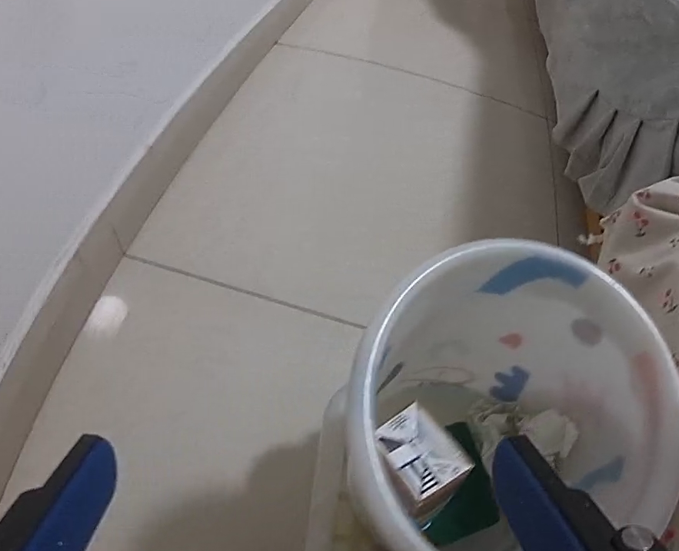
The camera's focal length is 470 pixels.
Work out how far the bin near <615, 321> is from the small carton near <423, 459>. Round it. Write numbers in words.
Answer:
Fourteen centimetres
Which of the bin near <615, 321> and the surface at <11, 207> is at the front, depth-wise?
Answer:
The bin near <615, 321>
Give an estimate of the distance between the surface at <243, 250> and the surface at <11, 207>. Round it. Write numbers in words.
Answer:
Thirty centimetres
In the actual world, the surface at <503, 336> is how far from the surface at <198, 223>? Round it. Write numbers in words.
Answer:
Forty-four centimetres
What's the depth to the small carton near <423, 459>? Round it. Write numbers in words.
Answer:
Twenty-two centimetres
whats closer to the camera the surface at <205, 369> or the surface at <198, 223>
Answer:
The surface at <205, 369>
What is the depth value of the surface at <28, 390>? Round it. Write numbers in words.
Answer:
Forty-two centimetres
